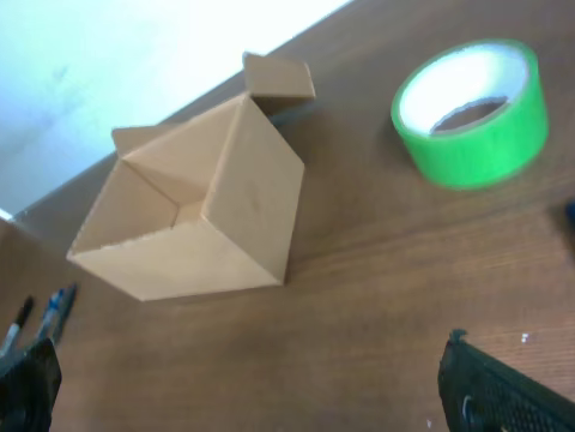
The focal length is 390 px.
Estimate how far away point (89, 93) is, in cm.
71.3
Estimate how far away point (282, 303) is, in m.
0.32
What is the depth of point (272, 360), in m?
0.29
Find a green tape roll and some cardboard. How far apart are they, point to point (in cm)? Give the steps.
Green tape roll: at (482, 73), depth ≈ 28.0 cm
Cardboard: at (188, 226), depth ≈ 27.4 cm
Offset in the image plane ≈ 23.8 cm
Depth offset = 28.0 − 27.4 = 0.6 cm
Distance = √(offset in the image plane² + depth offset²) = √(23.8² + 0.6²) = 23.8 cm
